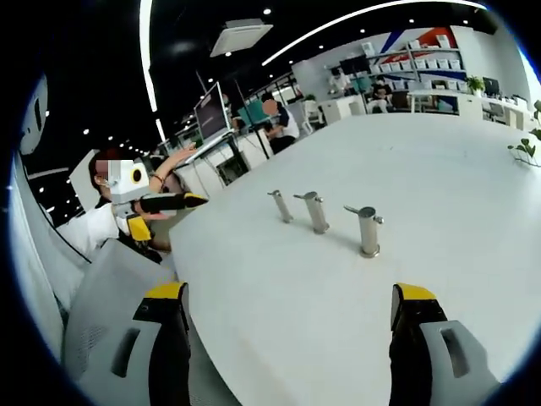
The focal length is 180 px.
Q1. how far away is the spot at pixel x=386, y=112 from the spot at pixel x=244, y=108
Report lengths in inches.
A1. ~133.4 in

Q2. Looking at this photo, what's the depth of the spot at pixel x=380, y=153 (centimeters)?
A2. That's 41.6 cm.

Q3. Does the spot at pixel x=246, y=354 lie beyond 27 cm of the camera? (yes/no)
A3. no

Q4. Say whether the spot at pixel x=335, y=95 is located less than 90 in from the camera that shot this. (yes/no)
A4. no

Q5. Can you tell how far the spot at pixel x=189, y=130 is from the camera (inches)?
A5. Depth: 163.6 in.

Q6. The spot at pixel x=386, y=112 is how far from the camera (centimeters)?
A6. Somewhere near 323.2 cm.

